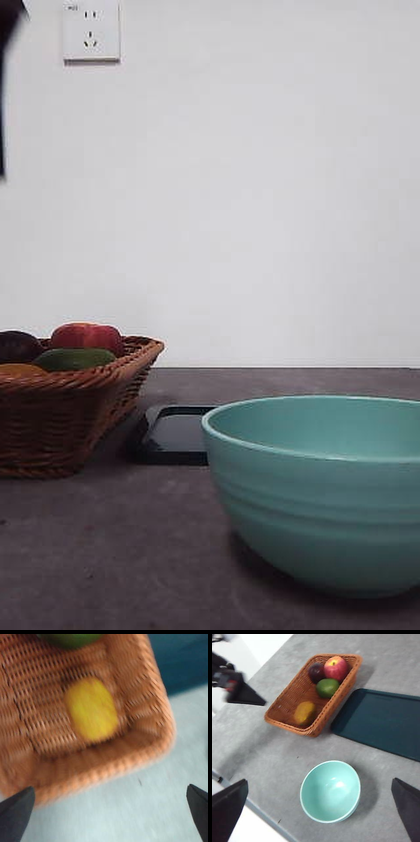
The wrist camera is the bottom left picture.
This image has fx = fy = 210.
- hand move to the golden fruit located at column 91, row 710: left 23mm, up 25mm, forward 115mm
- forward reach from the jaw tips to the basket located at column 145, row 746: 110mm
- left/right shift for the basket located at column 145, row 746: right 37mm
